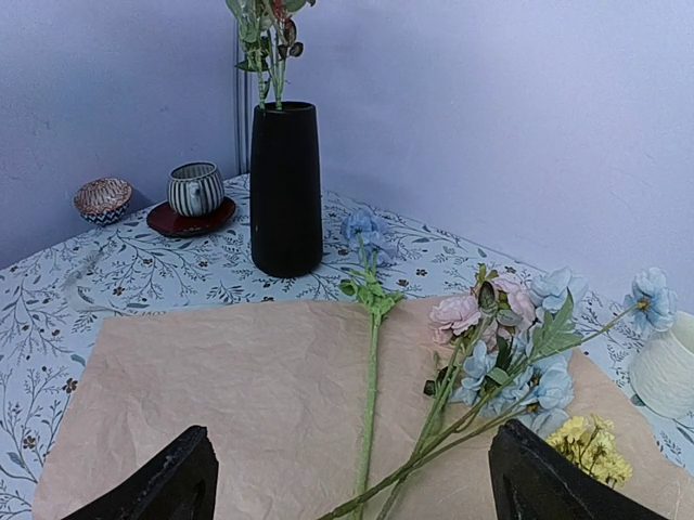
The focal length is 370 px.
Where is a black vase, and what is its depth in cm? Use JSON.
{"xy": [285, 163], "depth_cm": 39.7}
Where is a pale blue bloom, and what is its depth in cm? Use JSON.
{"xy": [550, 287], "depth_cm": 33.7}
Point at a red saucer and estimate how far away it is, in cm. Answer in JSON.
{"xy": [165, 221], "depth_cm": 56.8}
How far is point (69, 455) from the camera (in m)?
0.220
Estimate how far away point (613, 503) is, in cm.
4.7
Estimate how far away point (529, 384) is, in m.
0.308
